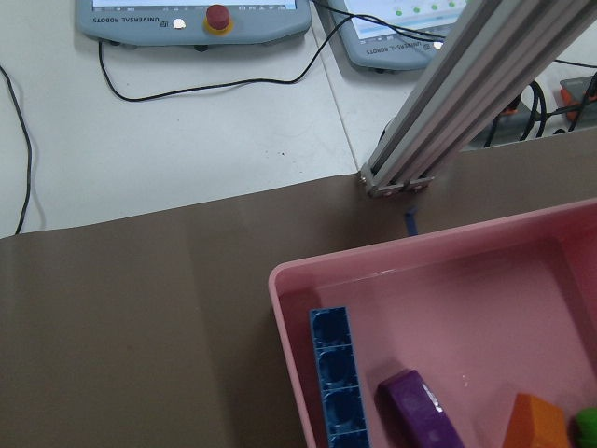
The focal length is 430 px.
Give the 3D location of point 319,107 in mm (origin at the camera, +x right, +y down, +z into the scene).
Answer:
(28, -160, 586)

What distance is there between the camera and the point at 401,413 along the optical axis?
0.351 metres

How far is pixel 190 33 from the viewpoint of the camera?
0.565m

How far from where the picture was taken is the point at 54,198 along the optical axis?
1.651ft

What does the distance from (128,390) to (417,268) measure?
0.915 ft

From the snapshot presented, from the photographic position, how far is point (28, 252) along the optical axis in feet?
1.249

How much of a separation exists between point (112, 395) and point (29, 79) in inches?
16.56

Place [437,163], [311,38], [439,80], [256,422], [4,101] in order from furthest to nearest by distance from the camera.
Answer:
[311,38], [4,101], [437,163], [256,422], [439,80]

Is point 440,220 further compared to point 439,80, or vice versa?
point 440,220

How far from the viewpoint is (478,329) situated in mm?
409

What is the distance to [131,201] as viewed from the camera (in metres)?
0.514

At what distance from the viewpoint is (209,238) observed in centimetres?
40.3

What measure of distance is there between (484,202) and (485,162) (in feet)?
0.149

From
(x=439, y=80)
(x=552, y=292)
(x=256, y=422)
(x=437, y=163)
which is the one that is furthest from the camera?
(x=552, y=292)

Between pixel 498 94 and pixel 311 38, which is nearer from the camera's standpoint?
pixel 498 94

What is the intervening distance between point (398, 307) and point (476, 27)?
0.819 ft

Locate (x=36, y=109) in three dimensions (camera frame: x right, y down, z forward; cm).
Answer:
(-32.5, -14.5, 53.6)

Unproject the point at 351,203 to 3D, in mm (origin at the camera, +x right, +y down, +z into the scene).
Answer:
(52, -23, 430)

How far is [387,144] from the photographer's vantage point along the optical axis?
0.371 meters

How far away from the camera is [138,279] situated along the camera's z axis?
0.385 meters

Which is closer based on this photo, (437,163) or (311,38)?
(437,163)

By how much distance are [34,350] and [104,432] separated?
90mm

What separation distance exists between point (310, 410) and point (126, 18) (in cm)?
52.2
